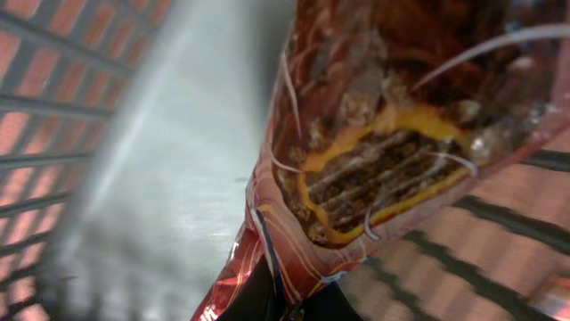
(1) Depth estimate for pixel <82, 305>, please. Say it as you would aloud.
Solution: two hundred fifty-four millimetres
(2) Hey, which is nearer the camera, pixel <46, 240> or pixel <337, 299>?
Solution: pixel <337, 299>
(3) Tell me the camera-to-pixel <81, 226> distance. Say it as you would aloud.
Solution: two hundred forty-four millimetres
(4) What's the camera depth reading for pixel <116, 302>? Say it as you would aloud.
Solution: two hundred fifty-eight millimetres
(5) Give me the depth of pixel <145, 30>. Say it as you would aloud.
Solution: two hundred seventeen millimetres
